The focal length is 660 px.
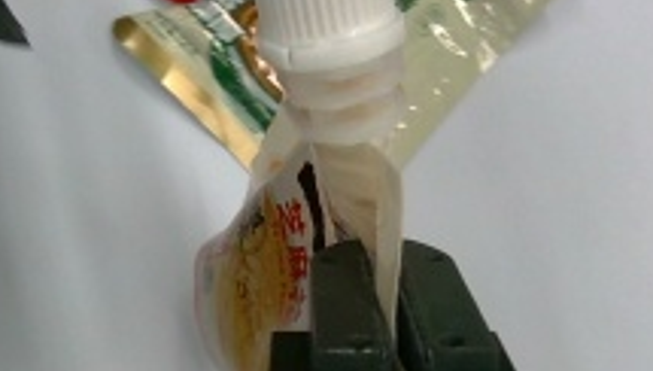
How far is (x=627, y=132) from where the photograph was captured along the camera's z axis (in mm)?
327

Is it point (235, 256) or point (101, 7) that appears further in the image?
point (101, 7)

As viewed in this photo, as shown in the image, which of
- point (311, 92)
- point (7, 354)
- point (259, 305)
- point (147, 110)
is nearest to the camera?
point (311, 92)

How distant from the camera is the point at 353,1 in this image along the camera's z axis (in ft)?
0.286

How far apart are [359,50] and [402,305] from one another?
0.034 meters

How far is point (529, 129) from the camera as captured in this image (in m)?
0.315

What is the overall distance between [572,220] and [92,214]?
0.213 metres

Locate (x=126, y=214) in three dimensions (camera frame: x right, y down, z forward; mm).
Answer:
(-80, 12, 262)

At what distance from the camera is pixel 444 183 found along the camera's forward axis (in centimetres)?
29.8

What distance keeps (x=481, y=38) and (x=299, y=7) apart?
24.5 cm

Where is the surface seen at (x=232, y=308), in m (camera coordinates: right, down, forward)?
(-0.024, 0.031, 0.162)

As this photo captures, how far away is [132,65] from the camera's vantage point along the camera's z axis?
0.912 ft

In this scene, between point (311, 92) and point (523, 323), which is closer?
point (311, 92)

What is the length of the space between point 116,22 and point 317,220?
0.190 meters

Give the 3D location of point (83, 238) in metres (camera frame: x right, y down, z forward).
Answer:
(-0.095, 0.021, 0.256)

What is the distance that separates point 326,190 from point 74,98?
0.194 m

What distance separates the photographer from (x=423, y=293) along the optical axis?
0.089 meters

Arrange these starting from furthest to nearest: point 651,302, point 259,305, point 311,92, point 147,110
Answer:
point 651,302, point 147,110, point 259,305, point 311,92

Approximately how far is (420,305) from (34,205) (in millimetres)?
211

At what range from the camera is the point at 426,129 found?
29.9cm

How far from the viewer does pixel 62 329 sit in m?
0.246

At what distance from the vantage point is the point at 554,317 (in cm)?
29.4

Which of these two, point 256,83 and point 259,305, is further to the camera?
point 256,83
